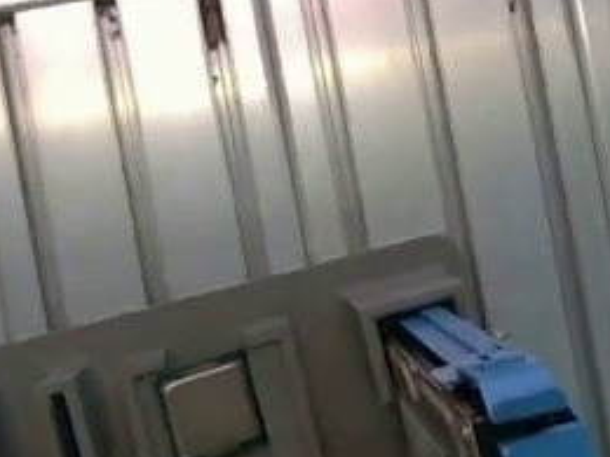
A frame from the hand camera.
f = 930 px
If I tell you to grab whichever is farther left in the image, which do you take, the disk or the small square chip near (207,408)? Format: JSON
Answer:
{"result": "the small square chip"}
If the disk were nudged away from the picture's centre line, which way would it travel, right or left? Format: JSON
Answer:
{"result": "right"}
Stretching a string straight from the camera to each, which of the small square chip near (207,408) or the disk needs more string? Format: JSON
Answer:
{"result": "the small square chip"}
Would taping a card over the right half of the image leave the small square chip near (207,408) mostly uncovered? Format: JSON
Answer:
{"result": "yes"}
